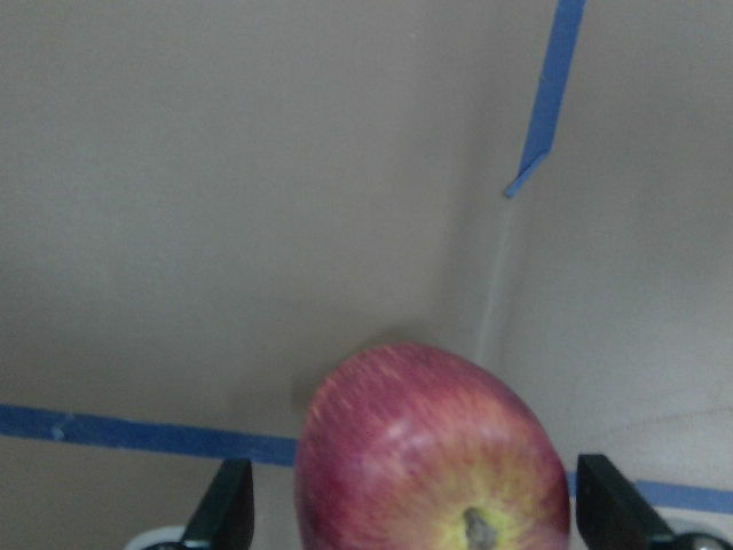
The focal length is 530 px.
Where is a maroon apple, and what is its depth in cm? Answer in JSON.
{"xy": [424, 455], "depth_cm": 13.2}
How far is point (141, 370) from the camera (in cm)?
17.0
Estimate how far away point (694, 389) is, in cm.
20.5
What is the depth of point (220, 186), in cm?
16.7
